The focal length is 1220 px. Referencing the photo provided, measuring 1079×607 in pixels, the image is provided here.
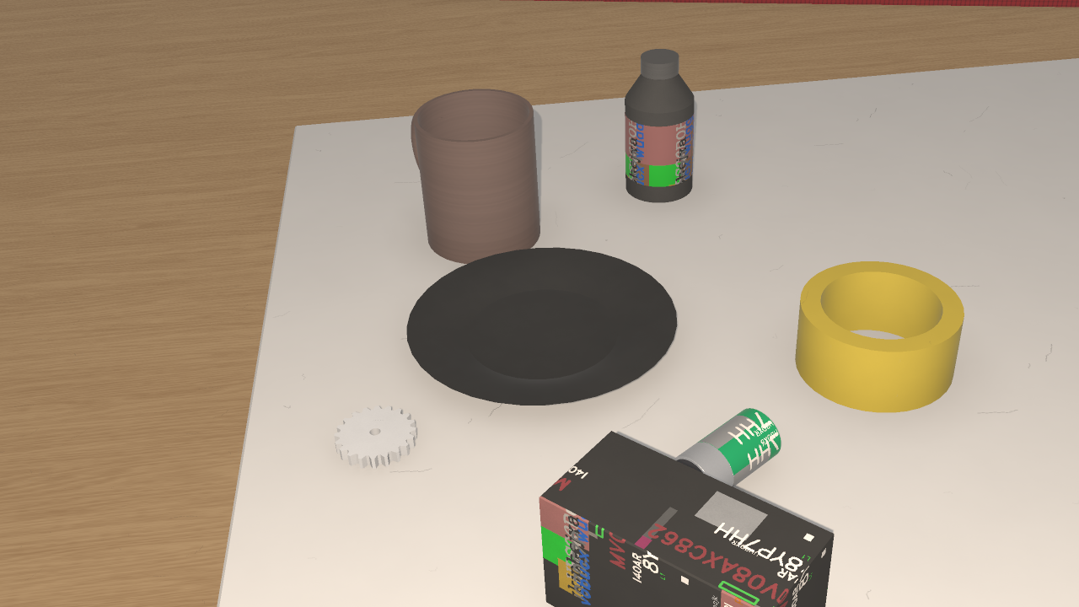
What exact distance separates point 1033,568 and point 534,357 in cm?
33.6

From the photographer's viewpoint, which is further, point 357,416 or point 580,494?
point 357,416

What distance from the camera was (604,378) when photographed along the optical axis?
2.599 ft

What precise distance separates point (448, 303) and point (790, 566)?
37.9cm

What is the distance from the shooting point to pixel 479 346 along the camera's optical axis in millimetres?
840

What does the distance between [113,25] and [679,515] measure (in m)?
3.417

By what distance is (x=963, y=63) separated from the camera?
3.090 m

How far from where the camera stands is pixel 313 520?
71.5 centimetres

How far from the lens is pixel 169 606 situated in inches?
68.14

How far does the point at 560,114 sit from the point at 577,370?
0.396 m

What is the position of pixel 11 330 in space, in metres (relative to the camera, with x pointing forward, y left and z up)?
(2.322, 1.005, -0.051)

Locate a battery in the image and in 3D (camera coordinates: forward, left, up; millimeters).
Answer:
(735, 448), at (703, -113, -83)

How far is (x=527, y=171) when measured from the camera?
913mm

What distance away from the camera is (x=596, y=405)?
78.8cm

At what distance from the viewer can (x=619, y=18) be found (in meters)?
3.455

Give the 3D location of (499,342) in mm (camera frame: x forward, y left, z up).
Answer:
(843, 28, -27)

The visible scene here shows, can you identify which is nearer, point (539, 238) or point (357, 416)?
point (357, 416)

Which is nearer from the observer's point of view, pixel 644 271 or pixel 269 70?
pixel 644 271
